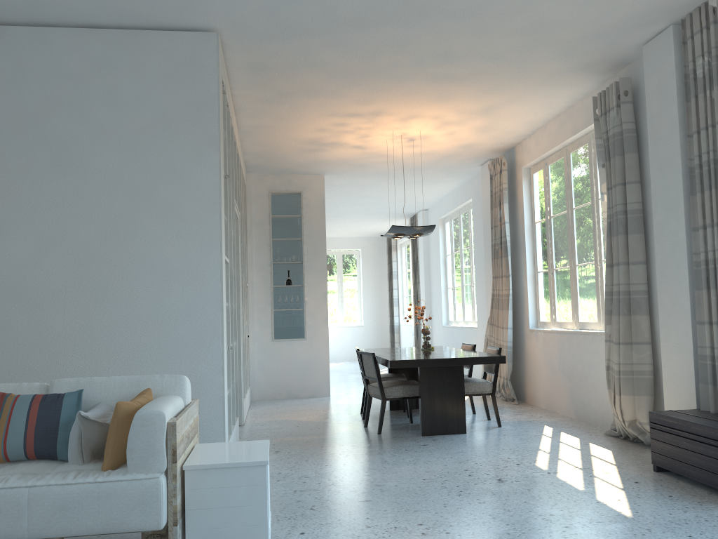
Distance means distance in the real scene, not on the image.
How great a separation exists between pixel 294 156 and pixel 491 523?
5.76 m

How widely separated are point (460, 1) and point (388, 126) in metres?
2.75

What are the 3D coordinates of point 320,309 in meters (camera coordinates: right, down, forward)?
(-0.55, 0.47, 9.02)

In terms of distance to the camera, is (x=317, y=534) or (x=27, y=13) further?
(x=27, y=13)

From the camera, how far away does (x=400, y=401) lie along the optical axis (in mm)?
7457

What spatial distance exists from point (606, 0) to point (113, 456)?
4.14m

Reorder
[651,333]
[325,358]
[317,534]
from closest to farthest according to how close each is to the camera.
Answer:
[317,534]
[651,333]
[325,358]

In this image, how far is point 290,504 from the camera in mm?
3795

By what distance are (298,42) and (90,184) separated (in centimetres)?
186

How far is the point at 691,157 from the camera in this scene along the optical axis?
14.7 ft

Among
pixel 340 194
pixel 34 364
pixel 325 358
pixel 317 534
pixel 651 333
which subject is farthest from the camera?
pixel 340 194

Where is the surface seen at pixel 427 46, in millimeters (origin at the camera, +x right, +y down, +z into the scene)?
(537, -1810, 4882)

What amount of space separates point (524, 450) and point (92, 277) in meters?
3.56

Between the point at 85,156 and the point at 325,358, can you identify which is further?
the point at 325,358

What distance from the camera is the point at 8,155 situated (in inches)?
166

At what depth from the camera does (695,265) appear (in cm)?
442

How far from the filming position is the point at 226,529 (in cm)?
279

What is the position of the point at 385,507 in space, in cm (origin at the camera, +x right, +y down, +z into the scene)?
(16, 136, 368)

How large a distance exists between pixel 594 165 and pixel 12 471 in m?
5.53

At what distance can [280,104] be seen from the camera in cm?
611

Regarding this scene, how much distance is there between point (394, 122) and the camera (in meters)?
6.77

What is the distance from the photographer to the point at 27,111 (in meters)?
4.27

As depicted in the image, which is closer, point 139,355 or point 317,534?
point 317,534
